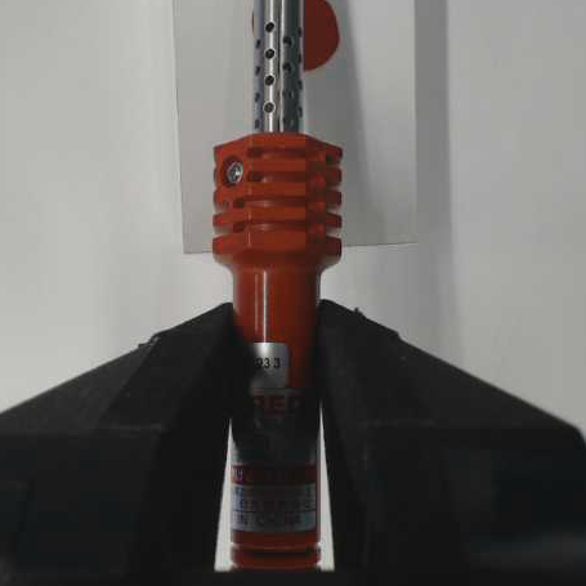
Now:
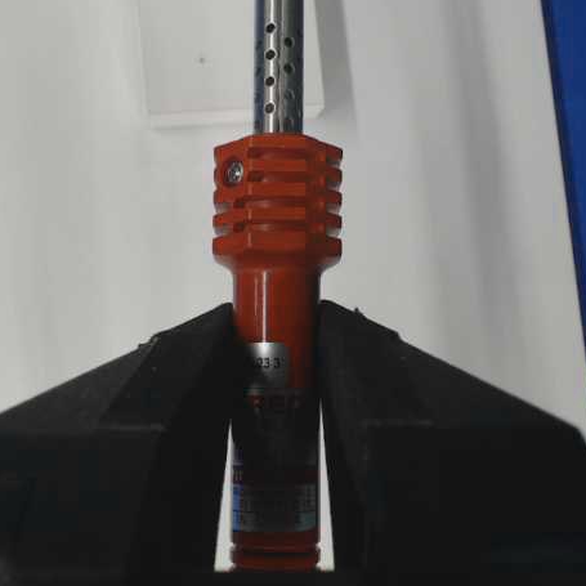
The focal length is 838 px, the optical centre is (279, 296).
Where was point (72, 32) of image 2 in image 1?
[87, 114]
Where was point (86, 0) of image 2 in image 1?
[107, 70]
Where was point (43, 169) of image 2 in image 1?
[45, 297]
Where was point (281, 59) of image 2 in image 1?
moved
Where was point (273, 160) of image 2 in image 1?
moved
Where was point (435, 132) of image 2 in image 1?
[551, 258]
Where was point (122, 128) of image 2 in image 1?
[149, 245]
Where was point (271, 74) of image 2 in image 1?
moved
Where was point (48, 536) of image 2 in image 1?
on the gripper
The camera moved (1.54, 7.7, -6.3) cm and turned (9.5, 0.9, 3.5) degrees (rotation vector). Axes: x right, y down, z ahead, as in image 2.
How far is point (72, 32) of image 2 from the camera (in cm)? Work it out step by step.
In image 1: (87, 114)
Lens distortion: small
Corrected for the turn = (87, 114) rotated by (-9.5, -0.9, -3.5) degrees = (71, 267)
Shift in y = 267 - 32 = 235 px
Pixels from centre = 267 - 296 = -29 px
Depth = (focal length * move down - pixels from centre * move ahead) / shift = (838 * 7.7 - (-29) * (-6.3)) / 235 = (6452.6 - 182.7) / 235 = 6269.9 / 235 = 26.7 cm
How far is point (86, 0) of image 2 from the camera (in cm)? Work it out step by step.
In image 1: (107, 70)
Lens distortion: small
Corrected for the turn = (107, 70) rotated by (-9.5, -0.9, -3.5) degrees = (89, 224)
Shift in y = 224 - 0 = 224 px
Pixels from centre = 224 - 296 = -72 px
Depth = (focal length * move down - pixels from centre * move ahead) / shift = (838 * 7.7 - (-72) * (-6.3)) / 224 = (6452.6 - 453.6) / 224 = 5999 / 224 = 26.8 cm
